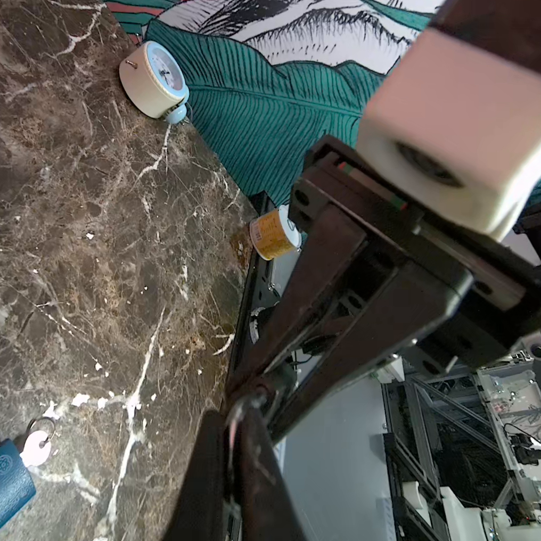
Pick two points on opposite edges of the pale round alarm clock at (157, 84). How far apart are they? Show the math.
Actual span ~ 8.2 cm
Edge pixels: (135, 105), (179, 66)
Span in pixels = sqrt((179 - 135)**2 + (105 - 66)**2) = 59 px
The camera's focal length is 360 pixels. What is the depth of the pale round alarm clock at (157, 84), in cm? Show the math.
Distance = focal length * actual span / span in pixels = 360 * 8.2 / 59 = 50.0 cm
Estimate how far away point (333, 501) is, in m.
0.527
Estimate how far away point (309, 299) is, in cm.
13.1
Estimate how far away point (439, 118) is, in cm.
6.7
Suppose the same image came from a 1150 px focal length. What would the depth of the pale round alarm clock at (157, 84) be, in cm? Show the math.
Distance = focal length * actual span / span in pixels = 1150 * 8.2 / 59 = 159.8 cm
